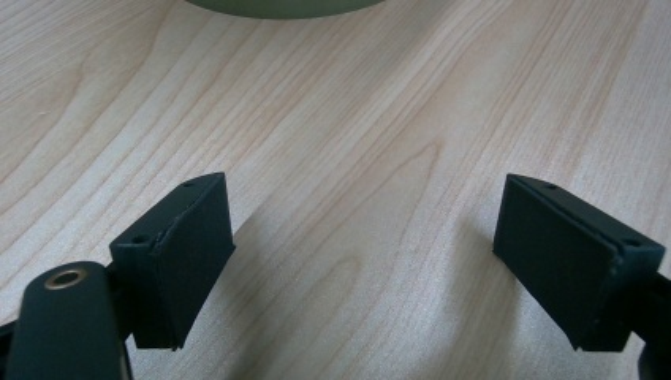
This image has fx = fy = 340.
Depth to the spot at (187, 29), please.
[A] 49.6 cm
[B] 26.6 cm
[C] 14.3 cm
[C]
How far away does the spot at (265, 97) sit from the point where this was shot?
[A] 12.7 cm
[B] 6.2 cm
[A]
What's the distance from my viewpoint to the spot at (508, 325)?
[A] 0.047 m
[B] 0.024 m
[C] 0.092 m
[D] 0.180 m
[C]
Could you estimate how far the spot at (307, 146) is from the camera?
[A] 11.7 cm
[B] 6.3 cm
[A]
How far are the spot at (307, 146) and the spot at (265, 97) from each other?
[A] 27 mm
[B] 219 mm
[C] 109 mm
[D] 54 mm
[A]
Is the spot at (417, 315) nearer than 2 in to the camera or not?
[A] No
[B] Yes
[A]
